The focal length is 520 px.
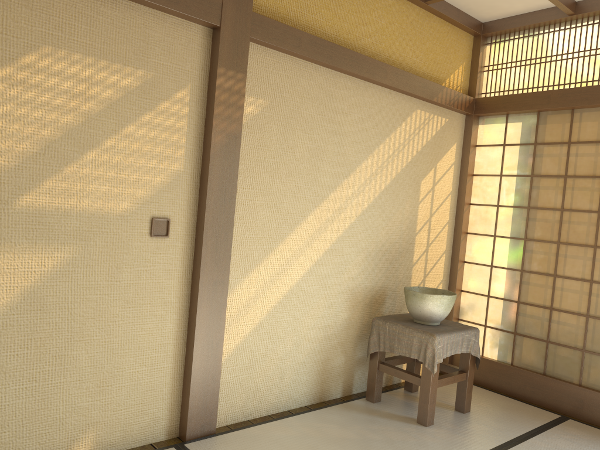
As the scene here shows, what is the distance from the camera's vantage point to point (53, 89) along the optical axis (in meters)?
2.30

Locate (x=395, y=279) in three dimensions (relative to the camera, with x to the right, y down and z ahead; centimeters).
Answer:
(73, 42, 399)

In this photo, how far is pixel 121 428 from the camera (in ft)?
8.67

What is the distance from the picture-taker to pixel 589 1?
3727mm

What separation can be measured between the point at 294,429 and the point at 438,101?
2.62 metres

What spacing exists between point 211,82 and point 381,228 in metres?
1.70

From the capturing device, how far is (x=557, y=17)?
12.8 feet

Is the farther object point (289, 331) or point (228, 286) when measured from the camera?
point (289, 331)

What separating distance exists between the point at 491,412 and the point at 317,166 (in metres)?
2.11

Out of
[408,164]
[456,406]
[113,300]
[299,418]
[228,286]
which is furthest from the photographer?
[408,164]

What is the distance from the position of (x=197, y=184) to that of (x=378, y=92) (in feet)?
5.22

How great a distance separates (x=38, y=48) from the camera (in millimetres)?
2248

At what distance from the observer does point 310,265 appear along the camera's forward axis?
3.40 metres

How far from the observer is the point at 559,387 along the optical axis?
3.80m

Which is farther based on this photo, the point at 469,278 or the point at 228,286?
the point at 469,278

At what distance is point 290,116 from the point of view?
3.18 meters

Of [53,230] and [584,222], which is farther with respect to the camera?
[584,222]

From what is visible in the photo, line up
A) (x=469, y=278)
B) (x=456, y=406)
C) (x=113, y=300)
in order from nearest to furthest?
(x=113, y=300)
(x=456, y=406)
(x=469, y=278)

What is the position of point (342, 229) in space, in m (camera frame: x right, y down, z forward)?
(0.29, 0.03, 3.57)

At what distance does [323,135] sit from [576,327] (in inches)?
91.5

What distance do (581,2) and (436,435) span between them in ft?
10.5

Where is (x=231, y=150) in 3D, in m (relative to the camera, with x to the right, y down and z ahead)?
(-0.38, -0.40, 2.84)

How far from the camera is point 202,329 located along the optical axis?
2814 millimetres
